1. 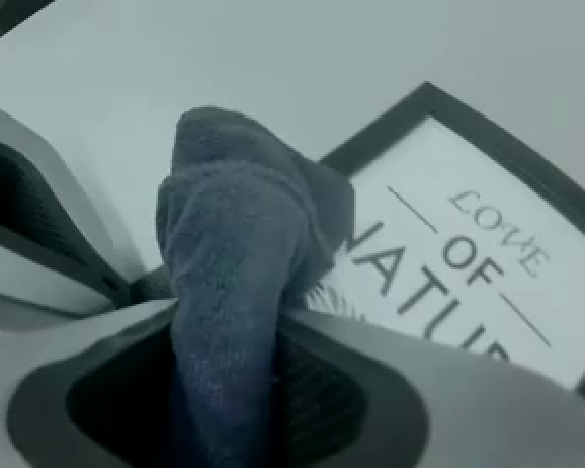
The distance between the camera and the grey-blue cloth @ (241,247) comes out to 0.088 metres.
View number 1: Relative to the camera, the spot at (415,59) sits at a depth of 0.180 metres.
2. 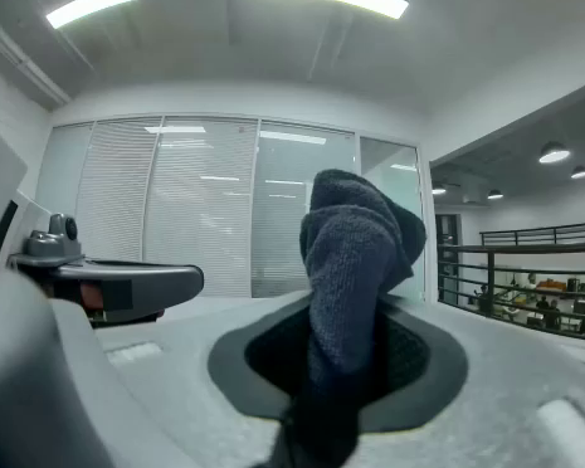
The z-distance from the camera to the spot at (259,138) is 1.951 metres.
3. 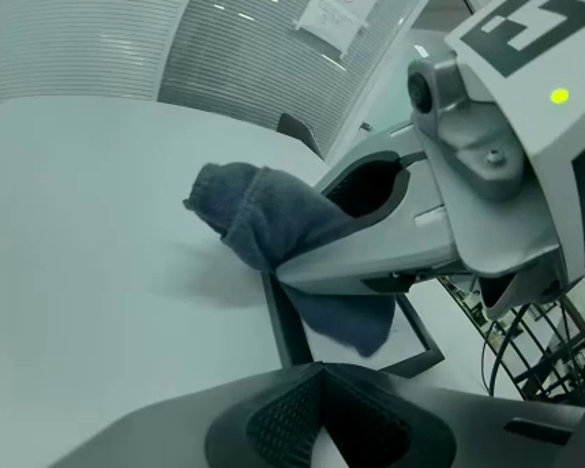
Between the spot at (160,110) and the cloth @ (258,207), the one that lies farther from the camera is the spot at (160,110).
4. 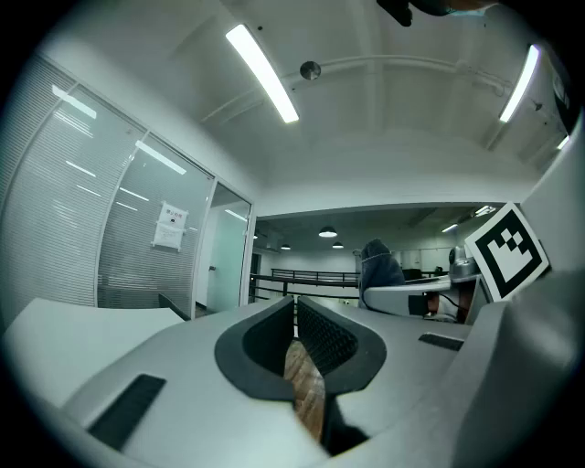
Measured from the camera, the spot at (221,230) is 2.903 metres away.
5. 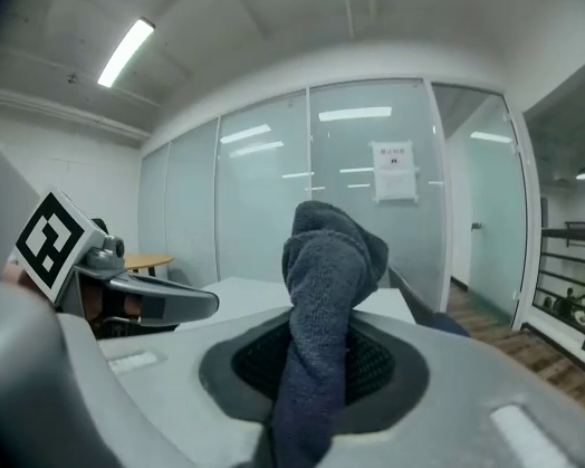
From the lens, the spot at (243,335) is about 0.067 metres away.
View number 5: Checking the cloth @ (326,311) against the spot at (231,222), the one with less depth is the cloth @ (326,311).
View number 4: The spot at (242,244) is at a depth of 2.681 metres.
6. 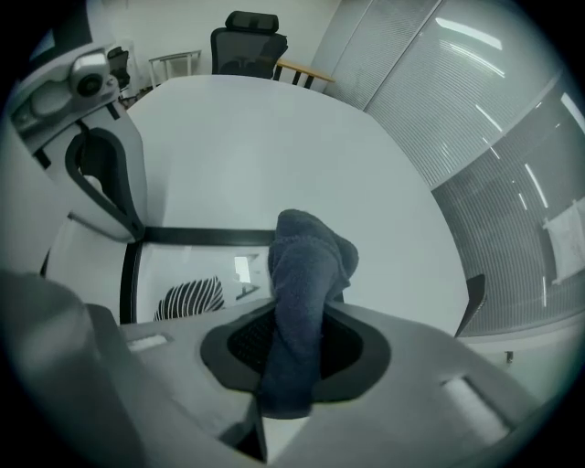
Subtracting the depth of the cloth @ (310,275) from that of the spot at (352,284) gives 0.062 metres.
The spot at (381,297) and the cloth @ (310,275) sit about 0.134 metres from each other.
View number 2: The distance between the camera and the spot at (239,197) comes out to 1.935 metres.
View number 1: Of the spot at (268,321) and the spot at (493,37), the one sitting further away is the spot at (493,37).
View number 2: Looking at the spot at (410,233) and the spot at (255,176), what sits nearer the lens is the spot at (410,233).
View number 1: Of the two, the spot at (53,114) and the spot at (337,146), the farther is the spot at (53,114).
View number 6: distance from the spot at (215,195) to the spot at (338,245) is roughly 0.134 metres
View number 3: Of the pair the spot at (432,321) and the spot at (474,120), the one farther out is the spot at (432,321).
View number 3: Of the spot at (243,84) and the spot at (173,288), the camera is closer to the spot at (173,288).
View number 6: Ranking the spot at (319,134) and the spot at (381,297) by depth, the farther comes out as the spot at (319,134).
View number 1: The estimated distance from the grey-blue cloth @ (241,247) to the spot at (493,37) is 0.234 metres.
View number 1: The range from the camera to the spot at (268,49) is 0.199 metres.
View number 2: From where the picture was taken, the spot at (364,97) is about 2.097 metres away.
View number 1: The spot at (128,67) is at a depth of 0.213 metres.
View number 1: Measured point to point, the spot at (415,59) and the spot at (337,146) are 0.093 metres apart.
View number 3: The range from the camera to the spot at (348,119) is 1.381 metres.
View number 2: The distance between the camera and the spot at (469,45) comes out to 0.944 metres.
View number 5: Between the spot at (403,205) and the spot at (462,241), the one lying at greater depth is the spot at (462,241).
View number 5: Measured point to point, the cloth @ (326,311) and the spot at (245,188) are 1.756 metres apart.
